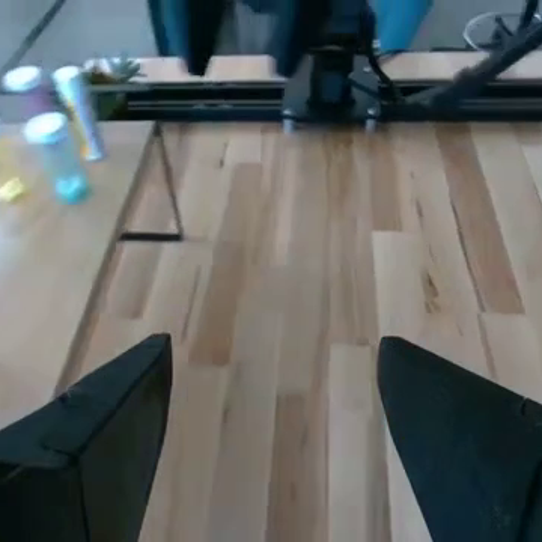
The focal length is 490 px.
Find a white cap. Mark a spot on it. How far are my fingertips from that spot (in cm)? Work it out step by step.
Where the fingertips would meet: pixel (284, 360), depth ≈ 11.0 cm
White cap: pixel (44, 130), depth ≈ 32.6 cm
Ahead = object depth − fingertip depth = 32.6 − 11.0 = 21.6 cm
Right of the fingertips ≈ -14.1 cm
Down from the fingertips ≈ -11.6 cm
Straight-line distance = √(ahead² + right² + down²) = √(21.6² + (-14.1)² + (-11.6)²) = 28.3 cm
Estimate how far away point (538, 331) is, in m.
0.43
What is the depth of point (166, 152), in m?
0.65
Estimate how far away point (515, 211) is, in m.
0.52
